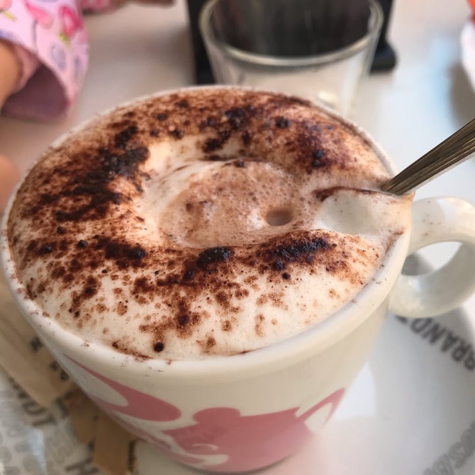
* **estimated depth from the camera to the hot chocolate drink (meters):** 0.196
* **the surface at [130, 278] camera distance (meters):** 0.181
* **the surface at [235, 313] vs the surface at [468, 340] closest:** surface at [235, 313]
